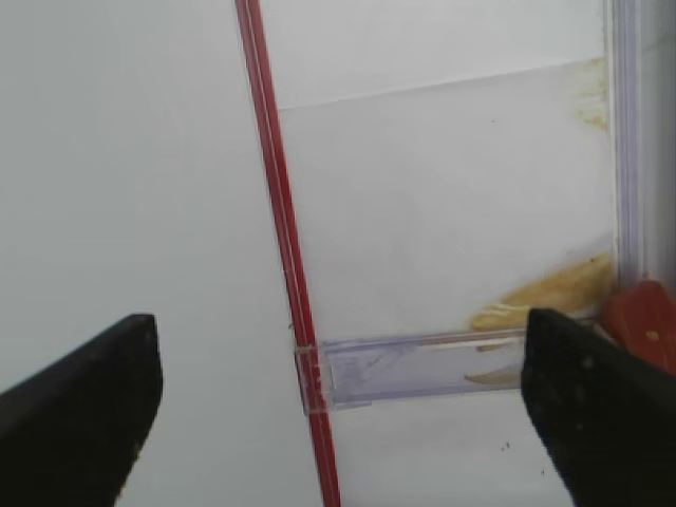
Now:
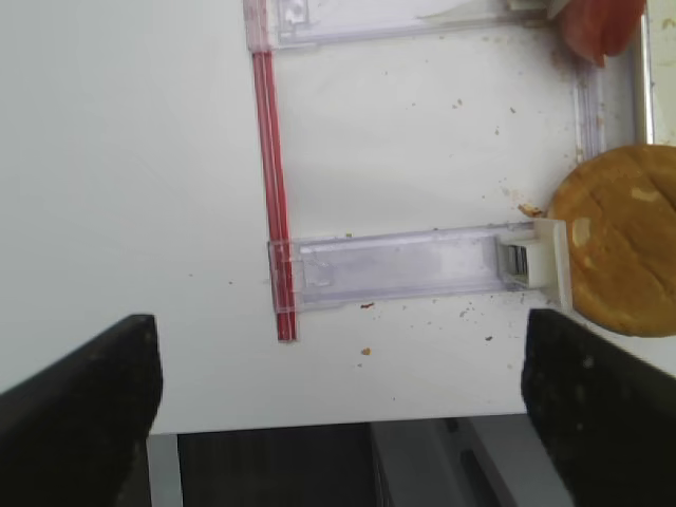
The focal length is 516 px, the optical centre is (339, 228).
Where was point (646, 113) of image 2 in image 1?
out of view
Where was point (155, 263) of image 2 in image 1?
out of view
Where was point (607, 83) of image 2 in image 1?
hidden
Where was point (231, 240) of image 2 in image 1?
out of view
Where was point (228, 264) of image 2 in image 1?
out of view
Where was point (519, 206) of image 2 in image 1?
out of view
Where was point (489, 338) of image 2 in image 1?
out of view
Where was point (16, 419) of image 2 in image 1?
on the gripper
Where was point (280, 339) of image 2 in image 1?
out of view
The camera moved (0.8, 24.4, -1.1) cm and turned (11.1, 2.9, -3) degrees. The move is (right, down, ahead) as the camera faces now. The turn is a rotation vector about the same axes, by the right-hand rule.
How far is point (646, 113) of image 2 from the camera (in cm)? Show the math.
Match in image 1: out of view, so can't triangulate
Depth ≈ 26.6 cm
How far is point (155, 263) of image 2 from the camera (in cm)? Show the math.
Match in image 1: out of view, so can't triangulate
Depth ≈ 28.4 cm
